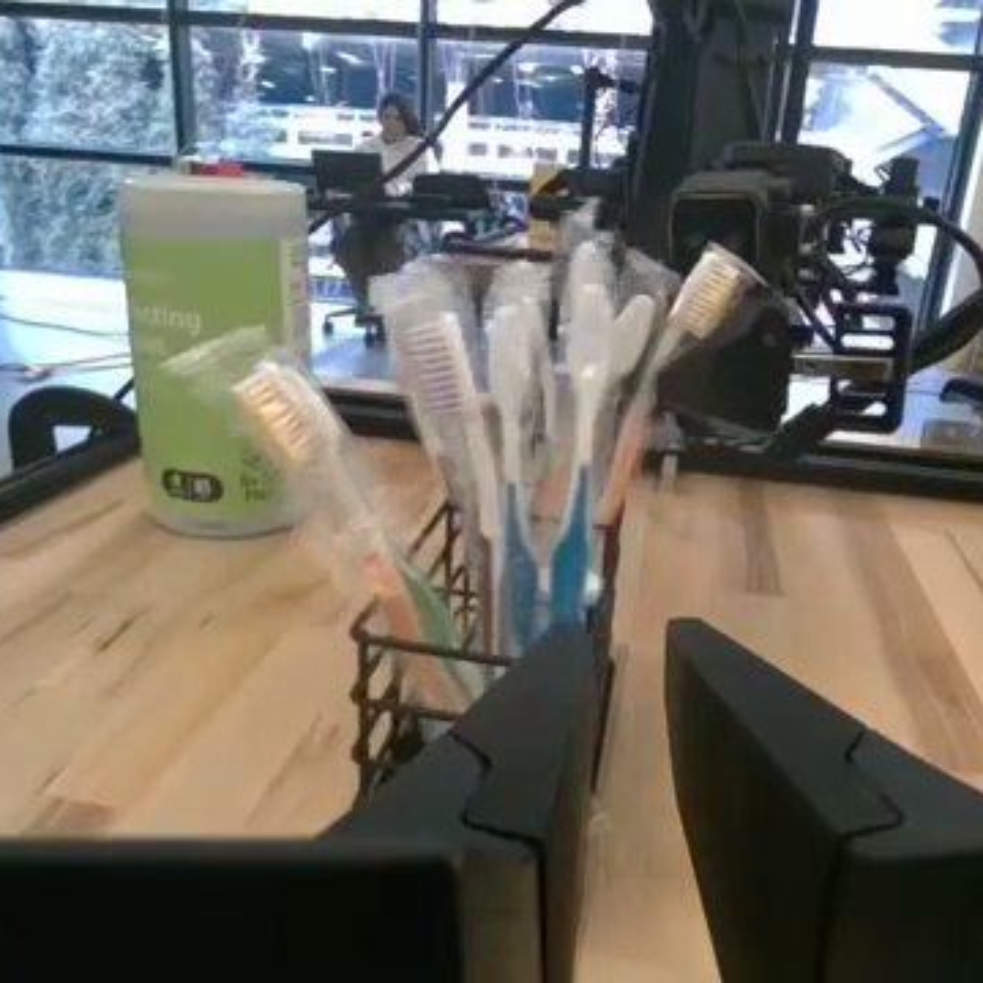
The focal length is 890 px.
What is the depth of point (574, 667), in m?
0.089
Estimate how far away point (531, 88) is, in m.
4.068
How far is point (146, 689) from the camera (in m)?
0.403
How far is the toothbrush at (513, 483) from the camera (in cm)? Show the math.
Actual size ≈ 10.2 cm
Endpoints: (512, 648), (516, 307)
Size in pixels = √((516 - 512)² + (648 - 307)²) = 341 px
Depth = focal length · actual size / size in pixels = 890 · 10.2 / 341 = 26.6 cm
